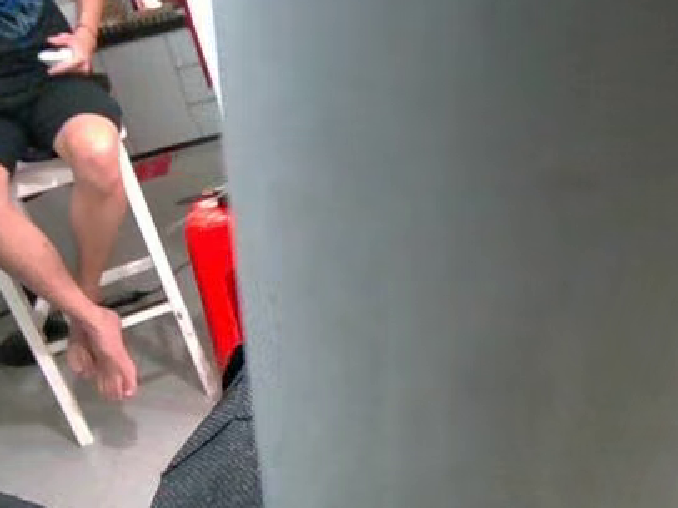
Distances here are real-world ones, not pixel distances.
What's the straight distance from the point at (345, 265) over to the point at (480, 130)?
roughly 1.4 centimetres
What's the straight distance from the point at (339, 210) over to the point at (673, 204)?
roughly 2.2 centimetres
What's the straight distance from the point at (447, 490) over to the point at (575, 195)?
roughly 2.5 centimetres
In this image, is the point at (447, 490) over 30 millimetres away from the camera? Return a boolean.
True
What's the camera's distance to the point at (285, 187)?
Close to 5.0 centimetres.
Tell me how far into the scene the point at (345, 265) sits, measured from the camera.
Maybe 4.8 centimetres.
